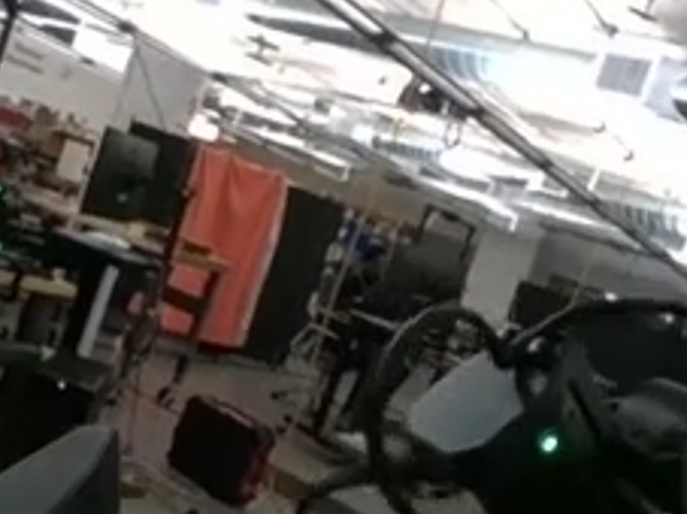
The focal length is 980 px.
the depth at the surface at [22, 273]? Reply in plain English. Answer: The surface at [22, 273] lies at roughly 3.82m from the camera.
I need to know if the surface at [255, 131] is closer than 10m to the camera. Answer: Yes.
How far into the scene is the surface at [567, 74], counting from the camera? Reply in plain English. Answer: The estimated depth of the surface at [567, 74] from the camera is 5.67m.
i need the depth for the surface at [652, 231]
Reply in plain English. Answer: The surface at [652, 231] lies at roughly 5.70m from the camera.
